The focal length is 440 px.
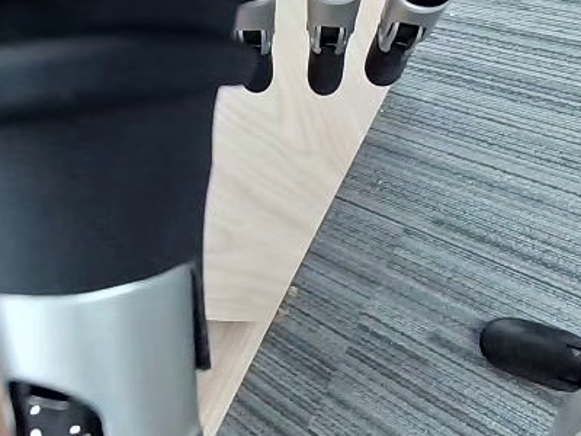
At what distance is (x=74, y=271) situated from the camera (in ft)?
0.16

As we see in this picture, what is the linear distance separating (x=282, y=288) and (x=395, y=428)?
8.98 inches

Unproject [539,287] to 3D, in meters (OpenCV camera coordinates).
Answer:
(0.303, 0.084, 0.556)

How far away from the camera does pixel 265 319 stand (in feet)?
2.05

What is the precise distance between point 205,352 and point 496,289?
0.58 metres

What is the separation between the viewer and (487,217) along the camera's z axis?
0.59 m

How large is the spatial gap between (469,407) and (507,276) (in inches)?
6.58

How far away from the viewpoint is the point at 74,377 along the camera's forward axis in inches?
2.04

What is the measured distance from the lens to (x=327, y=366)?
2.043 feet

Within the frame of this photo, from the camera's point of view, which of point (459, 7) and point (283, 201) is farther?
point (459, 7)

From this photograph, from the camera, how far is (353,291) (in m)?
0.63

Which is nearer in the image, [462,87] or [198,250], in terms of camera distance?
[198,250]

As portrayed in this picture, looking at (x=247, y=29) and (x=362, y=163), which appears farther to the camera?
(x=362, y=163)

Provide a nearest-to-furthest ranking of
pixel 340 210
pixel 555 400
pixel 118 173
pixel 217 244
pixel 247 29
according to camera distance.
pixel 118 173 → pixel 247 29 → pixel 217 244 → pixel 555 400 → pixel 340 210

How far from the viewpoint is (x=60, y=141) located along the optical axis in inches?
1.71

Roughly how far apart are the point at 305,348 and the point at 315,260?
0.414 feet

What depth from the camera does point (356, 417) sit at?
0.59 meters

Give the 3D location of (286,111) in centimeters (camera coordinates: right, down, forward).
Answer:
(-0.4, -10.7, 43.4)

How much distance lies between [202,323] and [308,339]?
59.9cm

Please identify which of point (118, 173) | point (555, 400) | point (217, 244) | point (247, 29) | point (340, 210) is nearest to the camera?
point (118, 173)

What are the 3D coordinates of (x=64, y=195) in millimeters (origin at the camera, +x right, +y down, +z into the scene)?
(-25, -2, 46)

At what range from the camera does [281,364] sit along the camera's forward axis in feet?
2.12

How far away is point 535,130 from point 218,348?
1.738 ft
